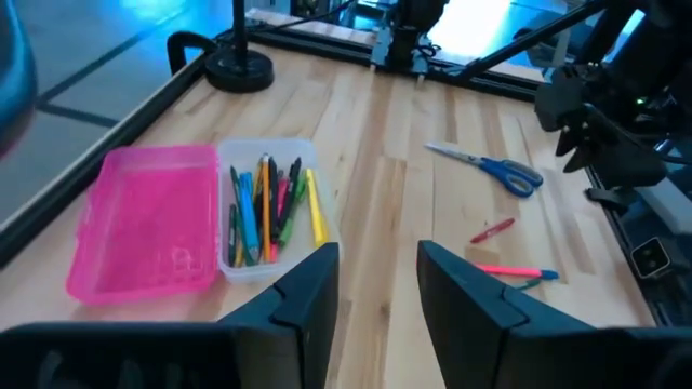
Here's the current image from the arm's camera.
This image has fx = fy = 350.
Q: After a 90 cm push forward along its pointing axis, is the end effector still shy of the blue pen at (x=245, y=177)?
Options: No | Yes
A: No
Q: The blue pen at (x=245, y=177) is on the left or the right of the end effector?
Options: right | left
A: left
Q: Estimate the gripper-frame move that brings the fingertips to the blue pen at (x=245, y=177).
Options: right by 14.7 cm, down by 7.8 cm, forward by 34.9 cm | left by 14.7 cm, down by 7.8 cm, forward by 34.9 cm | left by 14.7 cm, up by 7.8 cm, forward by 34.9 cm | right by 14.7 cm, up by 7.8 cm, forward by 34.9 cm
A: left by 14.7 cm, down by 7.8 cm, forward by 34.9 cm
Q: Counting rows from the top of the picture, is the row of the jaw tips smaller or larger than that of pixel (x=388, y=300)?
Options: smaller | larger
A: smaller
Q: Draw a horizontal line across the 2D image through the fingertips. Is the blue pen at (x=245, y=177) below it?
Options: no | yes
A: no
